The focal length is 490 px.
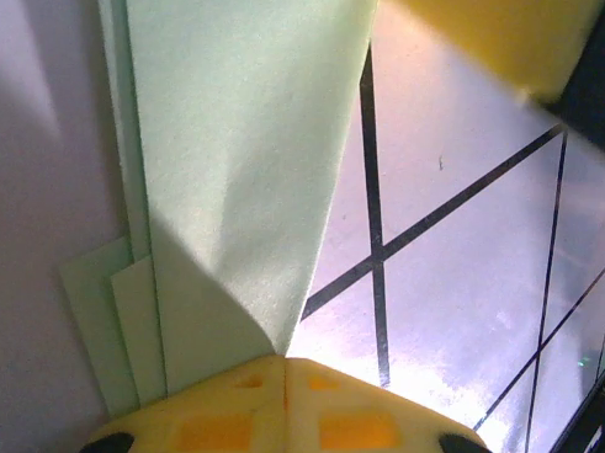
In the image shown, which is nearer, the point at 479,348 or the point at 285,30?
the point at 285,30

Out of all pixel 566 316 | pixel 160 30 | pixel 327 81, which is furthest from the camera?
pixel 566 316

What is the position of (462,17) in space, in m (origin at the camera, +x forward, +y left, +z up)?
(0.066, -0.022, 0.028)

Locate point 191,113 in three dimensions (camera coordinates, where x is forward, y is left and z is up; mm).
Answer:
(66, 15, 16)

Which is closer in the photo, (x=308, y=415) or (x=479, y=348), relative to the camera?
(x=308, y=415)

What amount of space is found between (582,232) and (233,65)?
7.64 inches

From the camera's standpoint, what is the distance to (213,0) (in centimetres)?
6.3

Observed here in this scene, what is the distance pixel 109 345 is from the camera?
68 mm

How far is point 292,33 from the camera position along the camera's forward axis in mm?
74

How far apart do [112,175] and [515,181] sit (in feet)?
0.411

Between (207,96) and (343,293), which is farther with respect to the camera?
(343,293)

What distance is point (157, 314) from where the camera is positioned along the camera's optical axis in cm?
7.2

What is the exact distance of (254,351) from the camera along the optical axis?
0.089 metres

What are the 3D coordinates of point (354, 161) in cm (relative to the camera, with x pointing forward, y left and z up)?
(9.5, -1.0, 1.3)

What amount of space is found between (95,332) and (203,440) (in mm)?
21

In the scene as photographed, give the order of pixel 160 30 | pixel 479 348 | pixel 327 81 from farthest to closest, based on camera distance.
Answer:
1. pixel 479 348
2. pixel 327 81
3. pixel 160 30

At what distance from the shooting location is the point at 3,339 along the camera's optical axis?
0.058 m

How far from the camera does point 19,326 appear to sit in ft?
0.193

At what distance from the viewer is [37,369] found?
6.2 centimetres

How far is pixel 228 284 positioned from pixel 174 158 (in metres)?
0.024

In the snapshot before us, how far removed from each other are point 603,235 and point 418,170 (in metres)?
0.171

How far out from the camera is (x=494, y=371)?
0.184 metres

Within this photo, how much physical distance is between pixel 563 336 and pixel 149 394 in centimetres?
22.0
